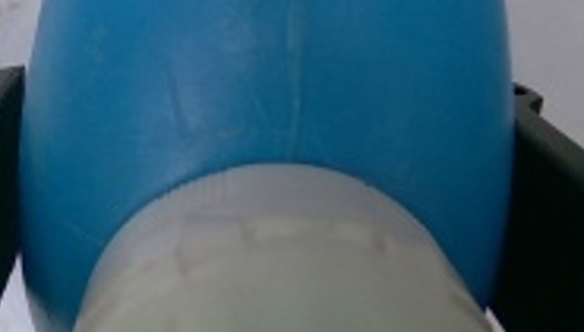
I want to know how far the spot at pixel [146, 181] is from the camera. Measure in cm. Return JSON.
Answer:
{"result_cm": 7.5}
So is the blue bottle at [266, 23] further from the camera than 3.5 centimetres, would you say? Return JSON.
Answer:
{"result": true}
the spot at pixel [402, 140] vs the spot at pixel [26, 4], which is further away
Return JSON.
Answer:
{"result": "spot at pixel [26, 4]"}
